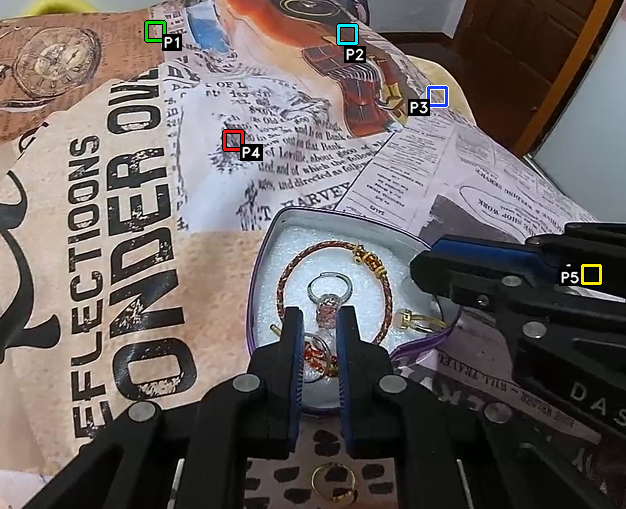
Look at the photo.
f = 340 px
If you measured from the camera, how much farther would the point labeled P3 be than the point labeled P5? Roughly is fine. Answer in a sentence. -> Subtracting the depth of the point labeled P5 from that of the point labeled P3 gives 262 mm.
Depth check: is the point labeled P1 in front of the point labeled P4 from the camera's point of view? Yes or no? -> no
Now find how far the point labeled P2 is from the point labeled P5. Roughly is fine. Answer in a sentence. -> As the crow flies, the point labeled P5 to the point labeled P2 is 501 mm.
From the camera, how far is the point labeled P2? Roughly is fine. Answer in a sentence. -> The scene depth at the point labeled P2 is 453 mm.
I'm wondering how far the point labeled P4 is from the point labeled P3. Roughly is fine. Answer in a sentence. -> The estimated distance from the point labeled P4 to the point labeled P3 is 281 mm.
